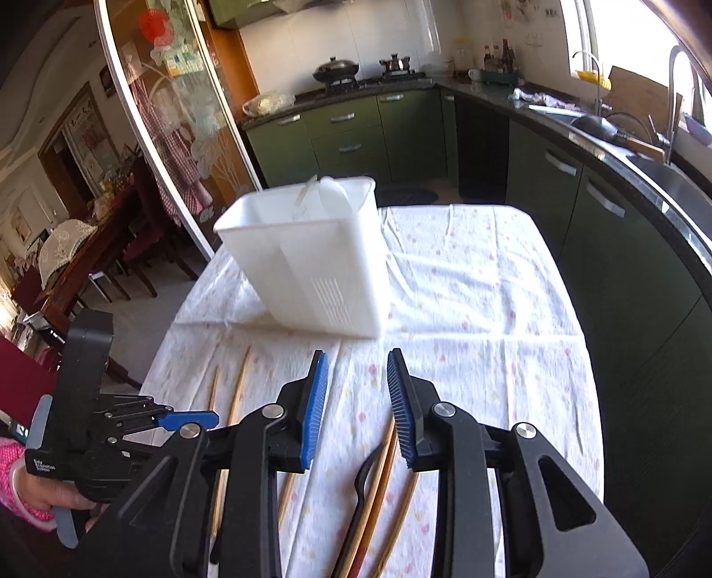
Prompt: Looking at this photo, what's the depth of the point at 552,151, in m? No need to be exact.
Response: 0.51 metres

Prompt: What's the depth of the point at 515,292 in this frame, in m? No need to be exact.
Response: 0.29 metres

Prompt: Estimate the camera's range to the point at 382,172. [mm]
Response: 1770 millimetres

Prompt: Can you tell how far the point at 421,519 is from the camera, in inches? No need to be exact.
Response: 6 inches

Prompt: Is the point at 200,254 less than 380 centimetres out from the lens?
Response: yes

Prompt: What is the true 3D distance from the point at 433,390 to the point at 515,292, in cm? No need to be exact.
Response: 26 centimetres

